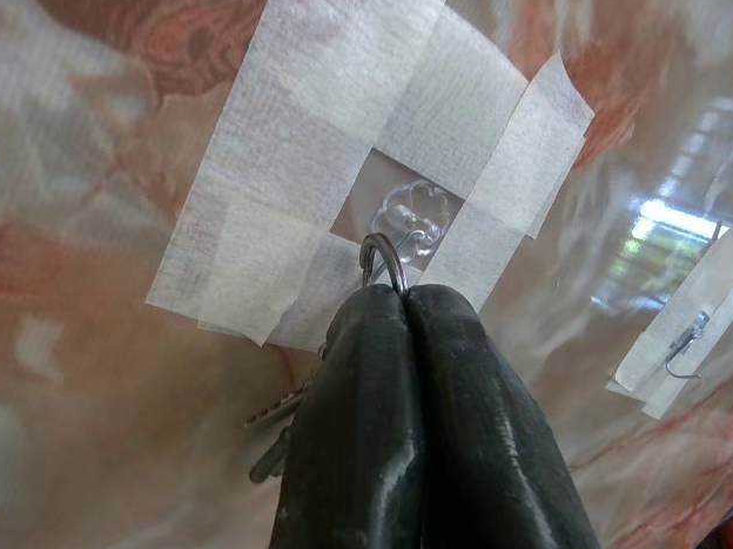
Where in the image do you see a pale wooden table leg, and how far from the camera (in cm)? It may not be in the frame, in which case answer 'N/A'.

N/A

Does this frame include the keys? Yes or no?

Yes.

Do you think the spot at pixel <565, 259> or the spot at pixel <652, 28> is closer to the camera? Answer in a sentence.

The spot at pixel <652, 28> is closest.

